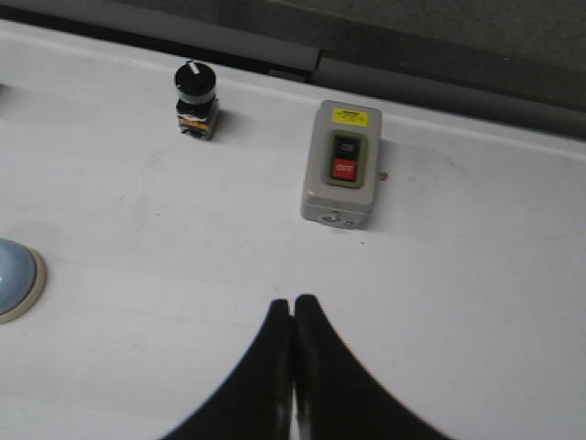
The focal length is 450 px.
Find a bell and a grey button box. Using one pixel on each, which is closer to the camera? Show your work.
Bell: pixel (16, 279), depth: about 32.7 cm
Grey button box: pixel (341, 163), depth: about 37.4 cm
Comparison: 32.7 < 37.4
Answer: bell
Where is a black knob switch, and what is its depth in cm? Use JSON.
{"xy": [195, 99], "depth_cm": 37.5}
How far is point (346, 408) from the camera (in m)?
0.067
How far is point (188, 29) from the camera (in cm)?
44.6
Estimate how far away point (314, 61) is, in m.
0.455
